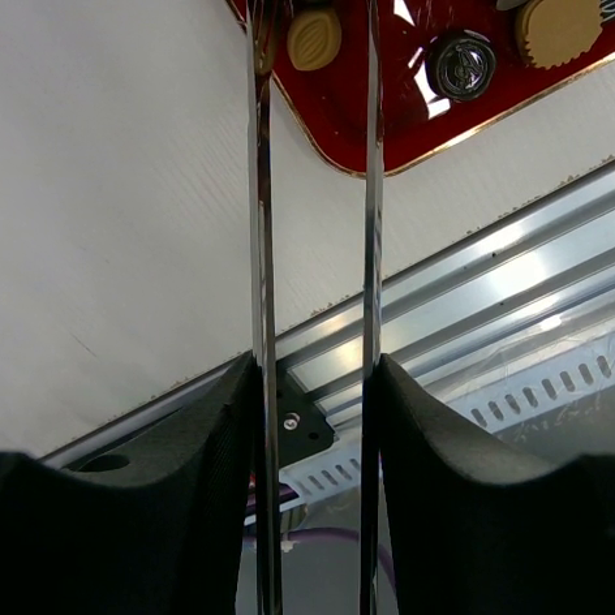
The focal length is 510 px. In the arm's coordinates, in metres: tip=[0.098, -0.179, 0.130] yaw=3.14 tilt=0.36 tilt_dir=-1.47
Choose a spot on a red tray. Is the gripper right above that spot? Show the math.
Red tray: pixel (327, 99)
Spot straight below the gripper: (327, 221)
Gap right in the picture ≈ 0.000 m
Gap up in the picture ≈ 0.058 m
Picture right, in the arm's axes = (cos(yaw), sin(yaw)) = (cos(3.14), sin(3.14)) = (-1.000, 0.002)
Picture up, in the arm's axes = (-sin(yaw), cos(yaw)) = (-0.002, -1.000)
Move = gap right · picture right + gap up · picture up = 0.000 · (-1.000, 0.002) + 0.058 · (-0.002, -1.000) = (0.000, -0.058) m
New position = tip + move = (0.098, -0.179) + (0.000, -0.058) = (0.098, -0.237) m
Length of the move = √(0.000² + (-0.058)²) = 0.058 m
Lined up (within 0.02 m)? 0.058 ≥ 0.02, so no
